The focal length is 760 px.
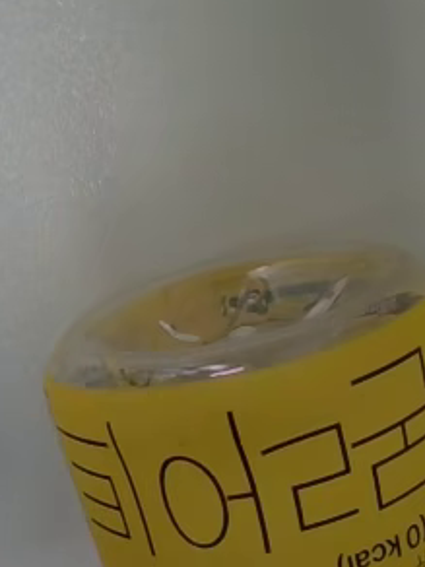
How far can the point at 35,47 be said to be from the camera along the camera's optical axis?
0.453 ft

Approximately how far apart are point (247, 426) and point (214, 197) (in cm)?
6.6

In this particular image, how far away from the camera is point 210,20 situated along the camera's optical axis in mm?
140

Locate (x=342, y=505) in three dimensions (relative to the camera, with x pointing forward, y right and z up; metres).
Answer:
(0.093, 0.016, -0.028)

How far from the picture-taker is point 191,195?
146mm

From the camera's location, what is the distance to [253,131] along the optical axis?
0.145 m

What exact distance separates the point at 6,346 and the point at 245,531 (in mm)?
73

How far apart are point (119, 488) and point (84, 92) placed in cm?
7.4

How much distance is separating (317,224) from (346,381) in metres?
0.064

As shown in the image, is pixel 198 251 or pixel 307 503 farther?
pixel 198 251

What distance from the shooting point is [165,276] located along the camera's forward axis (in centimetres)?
14.8

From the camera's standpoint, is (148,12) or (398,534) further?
(148,12)

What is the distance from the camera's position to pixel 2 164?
0.141 meters

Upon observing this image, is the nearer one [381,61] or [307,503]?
[307,503]

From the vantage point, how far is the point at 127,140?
14.3 centimetres

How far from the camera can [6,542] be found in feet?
0.514

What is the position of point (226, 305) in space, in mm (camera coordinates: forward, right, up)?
(135, 3, -4)

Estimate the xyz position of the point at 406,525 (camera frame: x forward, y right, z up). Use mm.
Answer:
(97, 26, -32)

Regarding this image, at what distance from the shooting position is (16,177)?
14.2cm

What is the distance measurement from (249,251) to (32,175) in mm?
42
